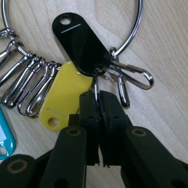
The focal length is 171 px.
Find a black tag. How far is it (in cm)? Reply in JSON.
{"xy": [81, 43], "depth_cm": 10.2}
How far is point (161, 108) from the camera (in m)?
0.12
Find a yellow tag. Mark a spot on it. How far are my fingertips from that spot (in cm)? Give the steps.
Where the fingertips would meet: pixel (95, 103), depth ≈ 11.2 cm
Yellow tag: pixel (67, 92), depth ≈ 10.6 cm
Ahead = object depth - fingertip depth = 10.6 - 11.2 = -0.6 cm
Right of the fingertips ≈ -1.8 cm
Down from the fingertips ≈ -0.8 cm
Total distance = √(ahead² + right² + down²) = √((-0.6)² + (-1.8)² + (-0.8)²) = 2.1 cm
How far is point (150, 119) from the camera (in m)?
0.12
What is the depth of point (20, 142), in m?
0.11
